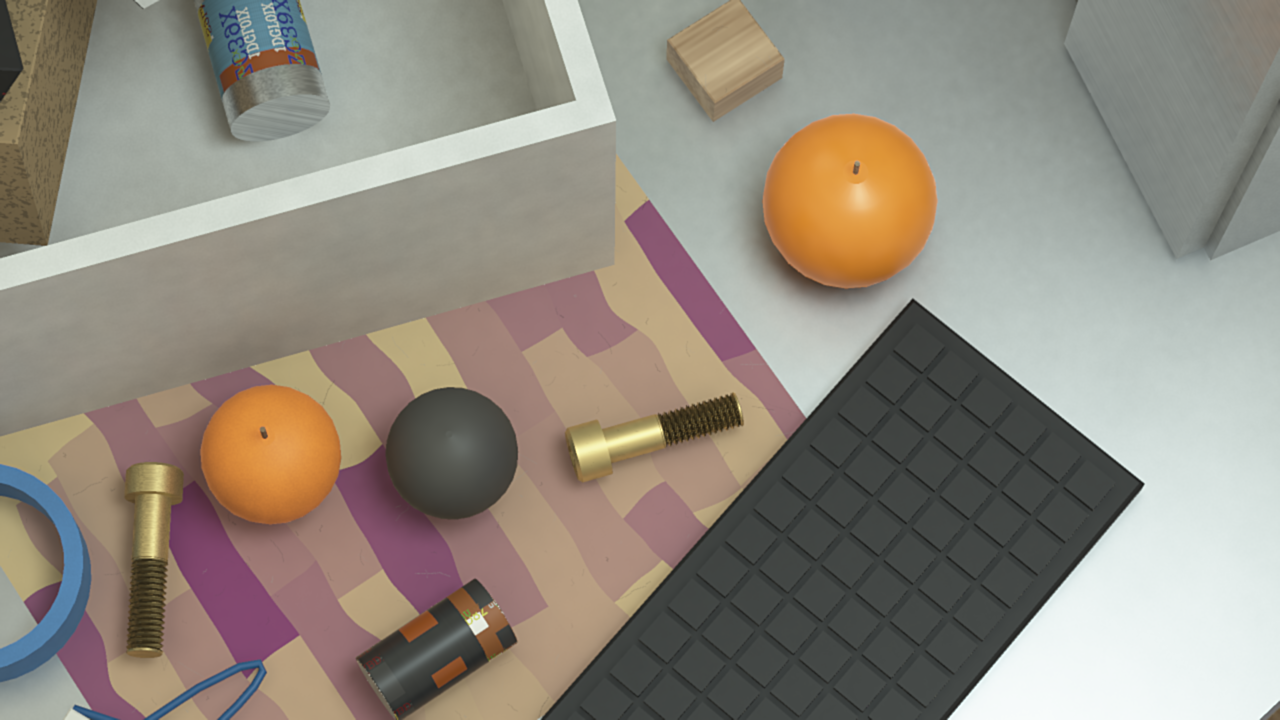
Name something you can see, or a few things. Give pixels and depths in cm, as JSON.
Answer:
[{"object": "block", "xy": [725, 58], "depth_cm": 148.4}, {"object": "ball", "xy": [451, 453], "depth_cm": 139.1}]

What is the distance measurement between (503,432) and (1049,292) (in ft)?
0.84

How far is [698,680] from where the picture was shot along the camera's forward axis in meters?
1.40

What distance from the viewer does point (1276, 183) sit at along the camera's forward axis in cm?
140.9

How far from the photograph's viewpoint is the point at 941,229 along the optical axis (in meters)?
1.49

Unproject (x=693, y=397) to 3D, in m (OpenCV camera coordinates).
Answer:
(0.024, 0.016, 1.459)

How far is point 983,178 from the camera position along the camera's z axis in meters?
1.49

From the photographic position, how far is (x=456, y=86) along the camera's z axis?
150.0 cm

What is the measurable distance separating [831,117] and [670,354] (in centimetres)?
12.6

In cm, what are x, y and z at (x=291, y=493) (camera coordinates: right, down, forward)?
(-14.7, 5.6, 139.7)

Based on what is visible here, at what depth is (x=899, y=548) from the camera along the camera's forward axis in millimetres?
1421

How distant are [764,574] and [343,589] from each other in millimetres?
182

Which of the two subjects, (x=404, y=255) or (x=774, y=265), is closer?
(x=404, y=255)

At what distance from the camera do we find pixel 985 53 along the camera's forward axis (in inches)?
59.50

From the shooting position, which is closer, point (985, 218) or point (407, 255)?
point (407, 255)

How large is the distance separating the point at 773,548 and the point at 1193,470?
0.622 ft

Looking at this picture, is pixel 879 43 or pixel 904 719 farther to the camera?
pixel 879 43

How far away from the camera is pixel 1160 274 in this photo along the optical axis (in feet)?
4.85
